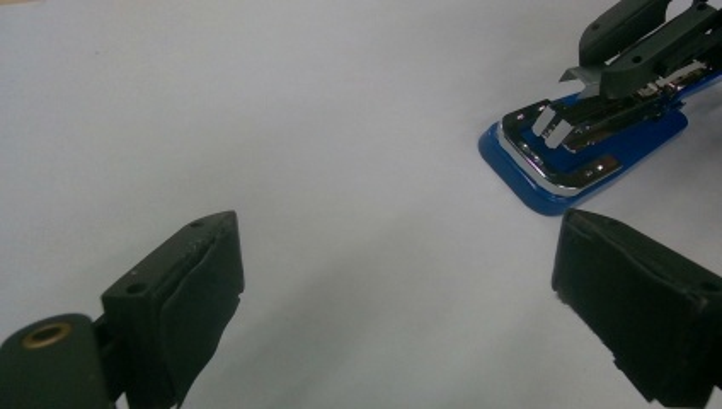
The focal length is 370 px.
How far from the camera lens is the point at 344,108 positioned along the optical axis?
0.203 m

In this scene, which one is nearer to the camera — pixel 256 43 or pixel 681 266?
pixel 681 266

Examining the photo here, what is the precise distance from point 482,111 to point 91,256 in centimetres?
20.5

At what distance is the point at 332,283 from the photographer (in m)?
0.147

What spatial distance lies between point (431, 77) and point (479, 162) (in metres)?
0.069

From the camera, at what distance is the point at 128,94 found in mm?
187

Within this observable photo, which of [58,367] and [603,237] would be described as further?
[603,237]

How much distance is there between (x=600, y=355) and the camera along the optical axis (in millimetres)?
145

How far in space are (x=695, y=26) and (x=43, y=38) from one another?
313 mm

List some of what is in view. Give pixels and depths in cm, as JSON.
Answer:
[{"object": "stapler", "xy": [588, 149], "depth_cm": 18.4}]

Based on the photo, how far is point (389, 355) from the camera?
134mm

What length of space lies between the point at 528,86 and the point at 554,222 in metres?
0.105

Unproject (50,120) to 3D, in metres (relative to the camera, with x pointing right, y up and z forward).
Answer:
(-0.146, 0.040, 0.172)

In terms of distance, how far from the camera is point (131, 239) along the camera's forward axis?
14.5cm

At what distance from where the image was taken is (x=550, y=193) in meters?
0.175

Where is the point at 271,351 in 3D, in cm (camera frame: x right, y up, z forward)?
(-3.2, -5.2, 13.0)

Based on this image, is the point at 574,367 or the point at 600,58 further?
the point at 600,58

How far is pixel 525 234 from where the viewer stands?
6.79 inches
